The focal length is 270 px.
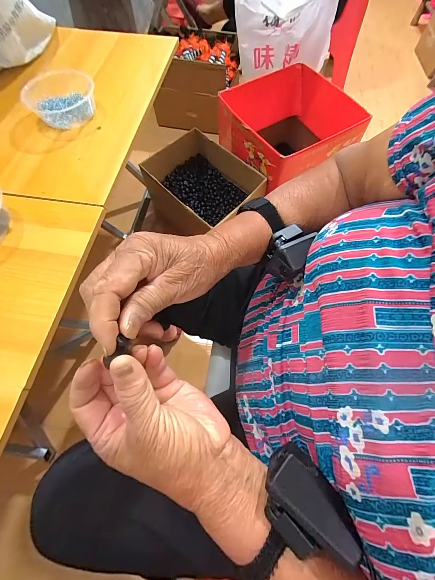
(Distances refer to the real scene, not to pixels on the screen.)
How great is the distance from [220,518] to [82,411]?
0.397 ft

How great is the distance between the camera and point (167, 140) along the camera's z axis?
1.301m

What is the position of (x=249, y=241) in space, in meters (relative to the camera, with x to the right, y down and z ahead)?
(0.032, -0.049, 0.260)

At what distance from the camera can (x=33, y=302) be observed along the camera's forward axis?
431 millimetres

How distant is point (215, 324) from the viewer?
484 mm

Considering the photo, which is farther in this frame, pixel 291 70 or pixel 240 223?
pixel 291 70

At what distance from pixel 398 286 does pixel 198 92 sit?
3.988ft

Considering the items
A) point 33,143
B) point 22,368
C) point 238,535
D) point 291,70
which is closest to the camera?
point 238,535

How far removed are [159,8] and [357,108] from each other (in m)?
0.945

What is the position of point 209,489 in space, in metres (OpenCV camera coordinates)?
(-0.004, 0.133, 0.206)

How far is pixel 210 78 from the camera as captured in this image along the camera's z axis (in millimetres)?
984

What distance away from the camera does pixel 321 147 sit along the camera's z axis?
73.4 centimetres

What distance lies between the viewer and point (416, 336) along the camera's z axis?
0.168 meters

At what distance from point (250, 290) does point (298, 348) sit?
0.747 ft

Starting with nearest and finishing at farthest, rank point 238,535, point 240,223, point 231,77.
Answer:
point 238,535 < point 240,223 < point 231,77

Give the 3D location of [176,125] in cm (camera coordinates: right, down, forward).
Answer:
(-19.1, -79.5, 122.3)

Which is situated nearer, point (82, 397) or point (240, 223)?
point (82, 397)

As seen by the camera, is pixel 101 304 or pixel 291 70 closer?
pixel 101 304

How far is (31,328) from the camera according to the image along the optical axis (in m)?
0.417

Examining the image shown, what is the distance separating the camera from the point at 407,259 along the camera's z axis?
17.7 cm

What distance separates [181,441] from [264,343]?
5.57 inches

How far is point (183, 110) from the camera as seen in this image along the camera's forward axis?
113.4 centimetres
